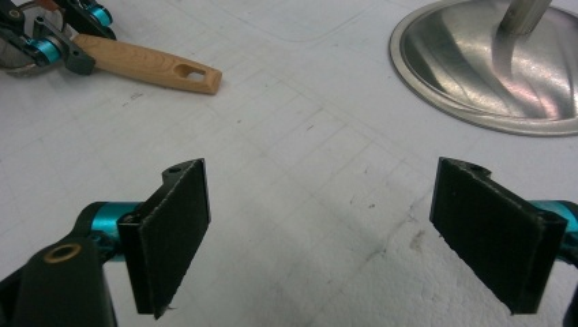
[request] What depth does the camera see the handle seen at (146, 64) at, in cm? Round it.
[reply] 21
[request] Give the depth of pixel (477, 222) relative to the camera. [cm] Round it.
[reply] 8
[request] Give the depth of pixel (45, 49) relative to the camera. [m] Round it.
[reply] 0.20
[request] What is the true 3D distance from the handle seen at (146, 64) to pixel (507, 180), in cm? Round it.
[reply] 23
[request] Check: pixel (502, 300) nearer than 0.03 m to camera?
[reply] No
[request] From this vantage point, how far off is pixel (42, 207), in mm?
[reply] 159
